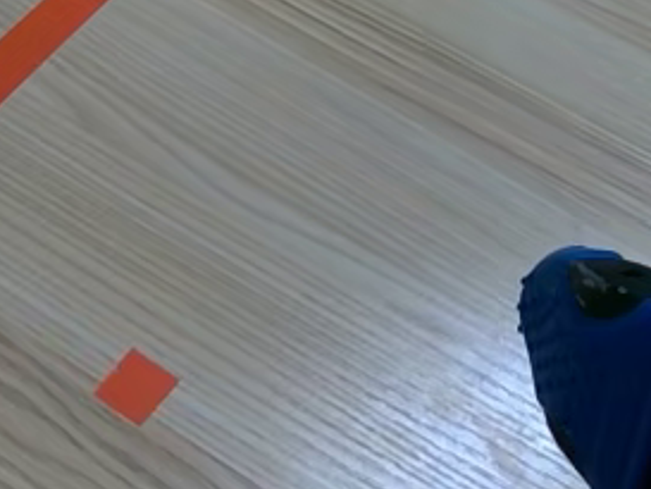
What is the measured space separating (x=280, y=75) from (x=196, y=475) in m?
0.164

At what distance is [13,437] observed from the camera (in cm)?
28.6

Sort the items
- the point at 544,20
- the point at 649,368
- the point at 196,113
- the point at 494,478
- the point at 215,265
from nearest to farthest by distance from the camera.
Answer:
the point at 649,368 → the point at 494,478 → the point at 215,265 → the point at 196,113 → the point at 544,20

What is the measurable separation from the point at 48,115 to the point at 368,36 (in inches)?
5.29

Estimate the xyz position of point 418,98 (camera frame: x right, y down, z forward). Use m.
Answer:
(0.037, -0.058, 0.378)

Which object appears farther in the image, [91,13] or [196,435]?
[91,13]

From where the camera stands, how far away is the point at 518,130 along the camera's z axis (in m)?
0.379

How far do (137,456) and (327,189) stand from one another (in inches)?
4.78

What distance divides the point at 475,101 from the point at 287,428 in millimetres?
160

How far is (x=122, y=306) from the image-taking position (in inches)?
12.35

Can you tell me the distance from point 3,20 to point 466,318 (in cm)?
21.2

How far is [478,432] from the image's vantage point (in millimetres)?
314

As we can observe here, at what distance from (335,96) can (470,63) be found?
0.206 feet

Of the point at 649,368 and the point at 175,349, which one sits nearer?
the point at 649,368

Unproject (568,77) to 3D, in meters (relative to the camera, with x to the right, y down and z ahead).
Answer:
(0.102, -0.070, 0.398)

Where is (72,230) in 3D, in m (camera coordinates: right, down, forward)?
(-0.089, -0.005, 0.324)

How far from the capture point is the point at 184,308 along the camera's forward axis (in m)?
0.317

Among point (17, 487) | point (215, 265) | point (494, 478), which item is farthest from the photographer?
point (215, 265)

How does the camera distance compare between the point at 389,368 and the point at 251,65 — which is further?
the point at 251,65

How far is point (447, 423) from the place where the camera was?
0.313 metres

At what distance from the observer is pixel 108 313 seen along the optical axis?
0.311m

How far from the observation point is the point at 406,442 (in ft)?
1.008

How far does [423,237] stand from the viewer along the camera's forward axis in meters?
0.347
